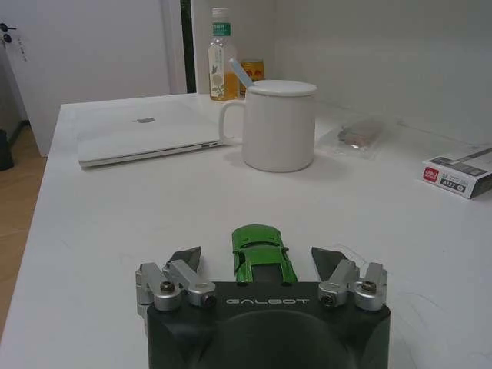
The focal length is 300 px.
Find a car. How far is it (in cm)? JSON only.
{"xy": [263, 252], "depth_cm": 19.6}
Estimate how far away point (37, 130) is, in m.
2.275
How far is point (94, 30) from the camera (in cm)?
199.6
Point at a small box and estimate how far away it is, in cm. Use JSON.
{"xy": [461, 173], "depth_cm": 31.1}
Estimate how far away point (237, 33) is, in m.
0.818
